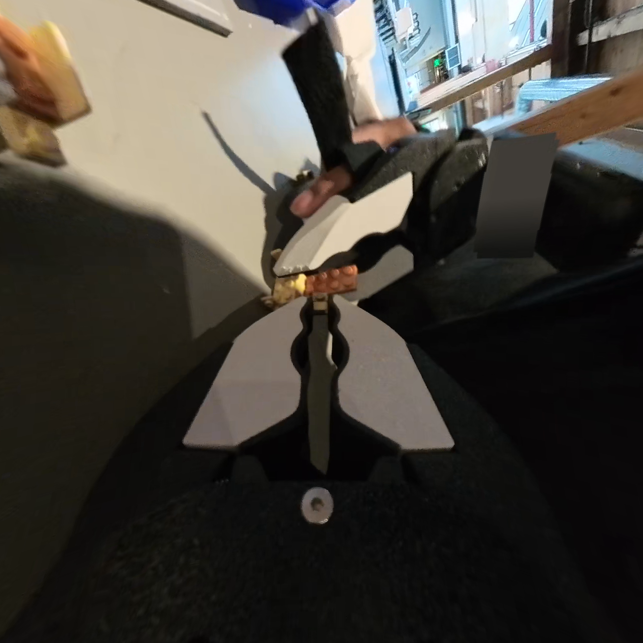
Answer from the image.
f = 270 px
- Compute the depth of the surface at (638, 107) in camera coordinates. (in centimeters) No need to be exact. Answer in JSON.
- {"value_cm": 114}
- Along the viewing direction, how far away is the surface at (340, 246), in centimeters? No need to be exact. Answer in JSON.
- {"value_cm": 15}
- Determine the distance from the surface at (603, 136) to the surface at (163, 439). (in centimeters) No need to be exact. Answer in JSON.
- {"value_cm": 555}
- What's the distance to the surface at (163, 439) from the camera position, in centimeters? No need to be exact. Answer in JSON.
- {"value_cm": 6}
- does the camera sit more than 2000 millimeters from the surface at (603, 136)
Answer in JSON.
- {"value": true}
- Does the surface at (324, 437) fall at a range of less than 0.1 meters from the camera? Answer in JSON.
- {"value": false}
